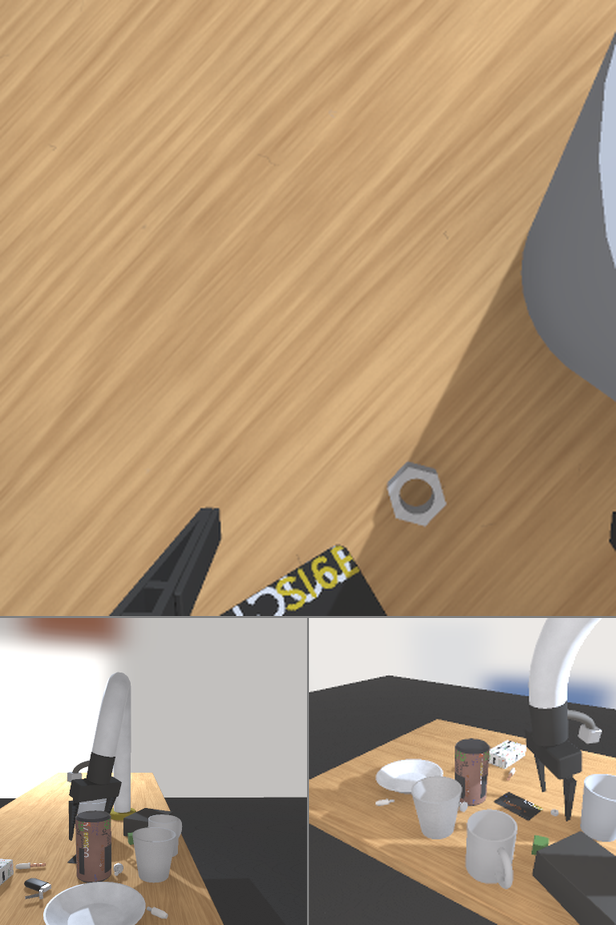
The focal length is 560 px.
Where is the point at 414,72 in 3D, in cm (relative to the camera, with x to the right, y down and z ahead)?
(2.9, -6.4, 14.9)

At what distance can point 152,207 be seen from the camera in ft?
0.518

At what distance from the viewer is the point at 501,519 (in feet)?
0.457

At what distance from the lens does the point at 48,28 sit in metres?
0.166

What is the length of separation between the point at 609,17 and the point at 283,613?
0.178 metres

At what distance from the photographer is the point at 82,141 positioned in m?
0.162

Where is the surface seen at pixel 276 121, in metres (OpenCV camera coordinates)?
(-0.008, -0.051, 0.154)

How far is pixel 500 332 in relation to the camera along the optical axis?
14.2cm

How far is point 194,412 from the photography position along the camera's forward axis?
15.3cm

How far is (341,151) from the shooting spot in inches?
5.95

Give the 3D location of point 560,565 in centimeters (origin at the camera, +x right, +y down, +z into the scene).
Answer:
(6.4, 6.5, 13.6)

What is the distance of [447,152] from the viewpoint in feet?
0.482

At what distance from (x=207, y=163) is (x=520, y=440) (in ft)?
0.366

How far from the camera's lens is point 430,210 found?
14.7 cm
